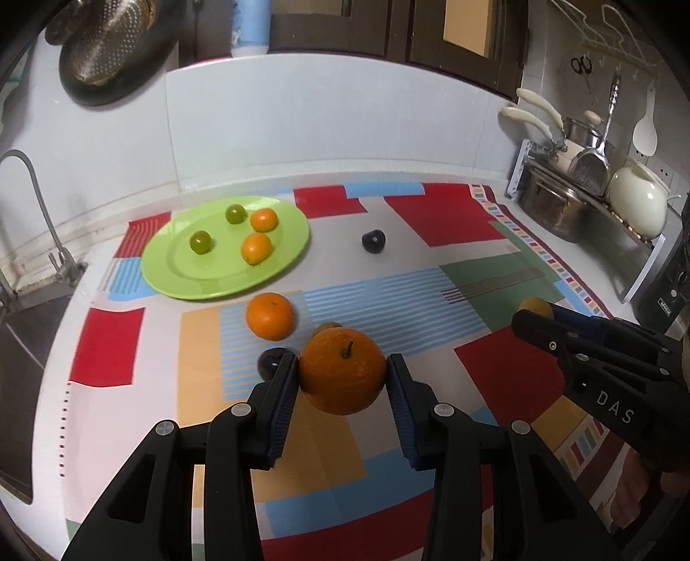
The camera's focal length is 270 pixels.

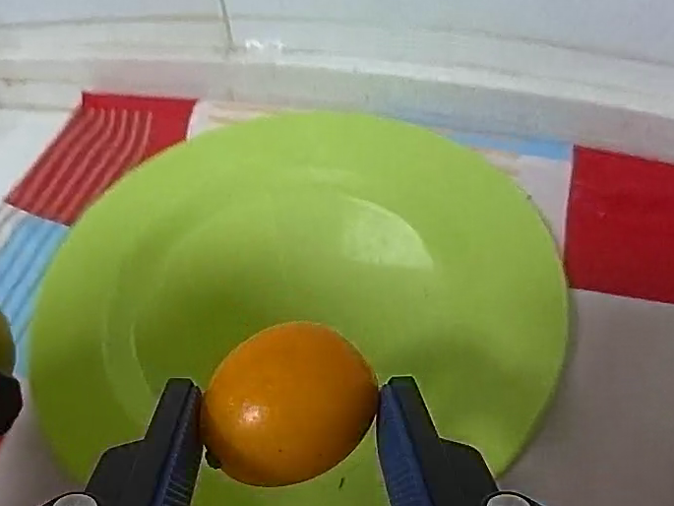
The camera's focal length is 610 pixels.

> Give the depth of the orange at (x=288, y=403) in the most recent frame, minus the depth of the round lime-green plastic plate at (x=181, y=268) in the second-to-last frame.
-16.8 cm
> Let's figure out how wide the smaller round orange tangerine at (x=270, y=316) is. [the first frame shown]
4.3 cm
